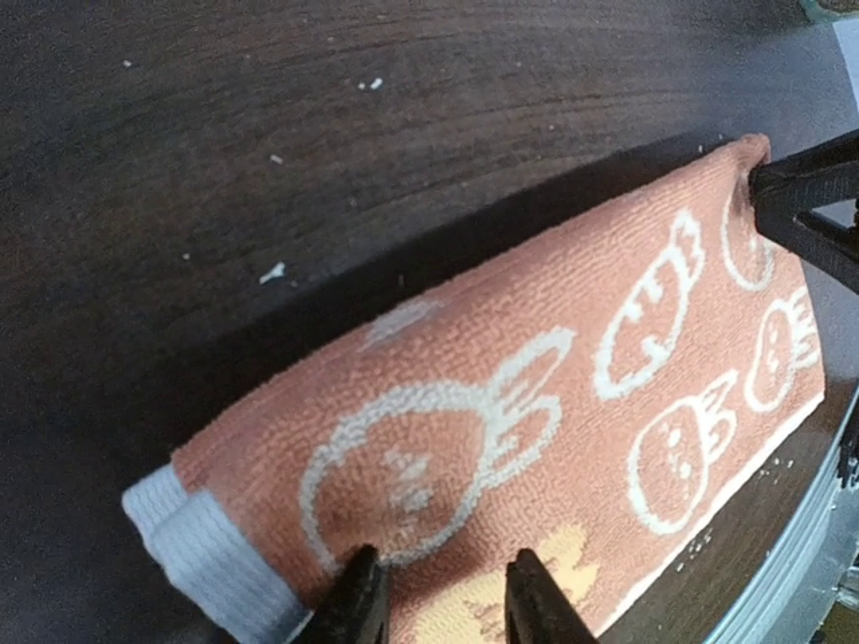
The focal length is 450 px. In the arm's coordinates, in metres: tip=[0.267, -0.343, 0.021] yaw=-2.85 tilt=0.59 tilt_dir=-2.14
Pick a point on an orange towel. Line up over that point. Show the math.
Orange towel: pixel (568, 403)
Spot straight below the gripper: (444, 567)
Error right in the picture: about 0.034 m
Error up in the picture: about 0.036 m
Picture right, in the arm's axes = (cos(yaw), sin(yaw)) = (cos(-2.85), sin(-2.85)) = (-0.958, -0.287)
Picture up, in the arm's axes = (-sin(yaw), cos(yaw)) = (0.287, -0.958)
Move = error right * picture right + error up * picture up = 0.034 * (-0.958, -0.287) + 0.036 * (0.287, -0.958) = (-0.022, -0.044) m
Goal = tip + move = (0.267, -0.343) + (-0.022, -0.044) = (0.245, -0.387) m
Distance to move = sqrt((-0.022)^2 + (-0.044)^2) = 0.049 m
Already lined up (within 0.02 m)? 0.049 >= 0.02, so no
